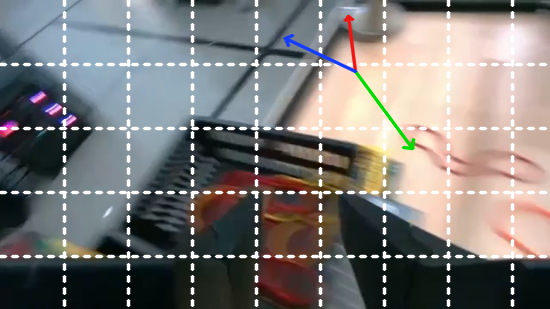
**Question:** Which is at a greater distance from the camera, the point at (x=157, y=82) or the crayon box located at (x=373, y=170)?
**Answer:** point at (x=157, y=82)

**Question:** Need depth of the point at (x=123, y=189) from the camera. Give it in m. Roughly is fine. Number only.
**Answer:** 1.7

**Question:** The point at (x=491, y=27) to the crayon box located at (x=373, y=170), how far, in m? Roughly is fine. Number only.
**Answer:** 0.3

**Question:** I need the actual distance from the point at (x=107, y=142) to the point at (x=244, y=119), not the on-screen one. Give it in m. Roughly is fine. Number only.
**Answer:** 1.1

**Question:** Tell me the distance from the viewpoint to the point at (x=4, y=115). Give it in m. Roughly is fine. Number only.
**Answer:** 1.7

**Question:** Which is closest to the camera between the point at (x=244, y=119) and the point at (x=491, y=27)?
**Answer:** point at (x=491, y=27)

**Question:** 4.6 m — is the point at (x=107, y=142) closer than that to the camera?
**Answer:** Yes

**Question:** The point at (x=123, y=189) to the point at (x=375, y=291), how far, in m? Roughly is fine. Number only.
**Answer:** 1.9

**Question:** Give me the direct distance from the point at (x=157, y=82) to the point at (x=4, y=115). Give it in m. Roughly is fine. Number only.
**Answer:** 0.9

